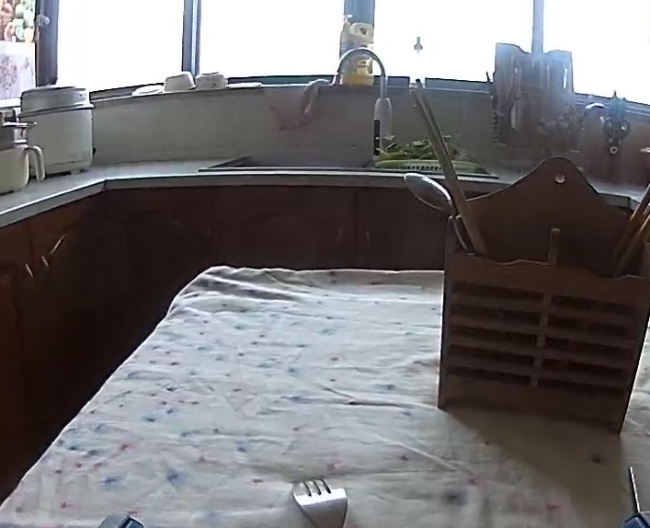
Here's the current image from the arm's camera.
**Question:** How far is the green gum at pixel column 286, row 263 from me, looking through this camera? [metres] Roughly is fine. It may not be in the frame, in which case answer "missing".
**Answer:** missing

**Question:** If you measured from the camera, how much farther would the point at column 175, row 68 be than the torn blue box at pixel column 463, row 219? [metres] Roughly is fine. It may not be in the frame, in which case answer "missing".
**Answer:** missing

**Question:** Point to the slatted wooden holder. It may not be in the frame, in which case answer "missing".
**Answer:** column 545, row 339

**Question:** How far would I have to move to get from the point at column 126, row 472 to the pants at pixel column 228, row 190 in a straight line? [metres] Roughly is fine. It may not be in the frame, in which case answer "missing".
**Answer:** missing

